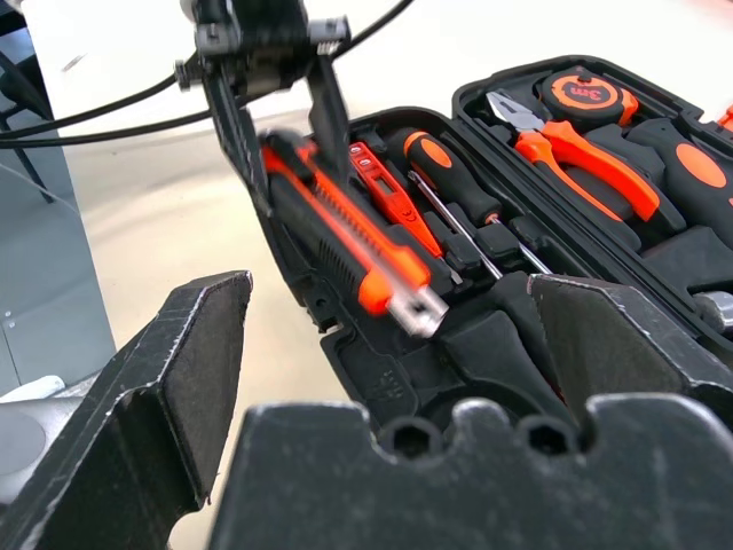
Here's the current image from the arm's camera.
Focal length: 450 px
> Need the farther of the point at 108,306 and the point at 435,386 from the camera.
The more distant is the point at 108,306.
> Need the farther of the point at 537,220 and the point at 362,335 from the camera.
The more distant is the point at 537,220.
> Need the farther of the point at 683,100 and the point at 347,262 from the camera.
The more distant is the point at 683,100.
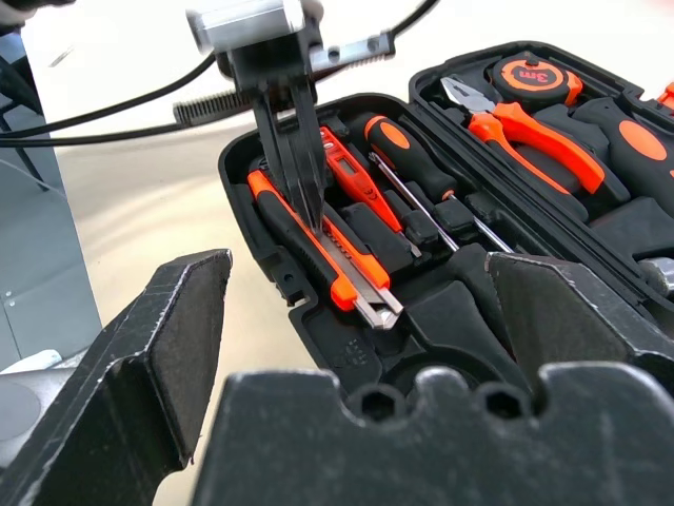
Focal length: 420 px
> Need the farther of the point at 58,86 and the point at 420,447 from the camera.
The more distant is the point at 58,86.
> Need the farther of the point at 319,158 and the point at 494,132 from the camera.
The more distant is the point at 494,132.
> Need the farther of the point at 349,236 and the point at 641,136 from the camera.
The more distant is the point at 641,136.
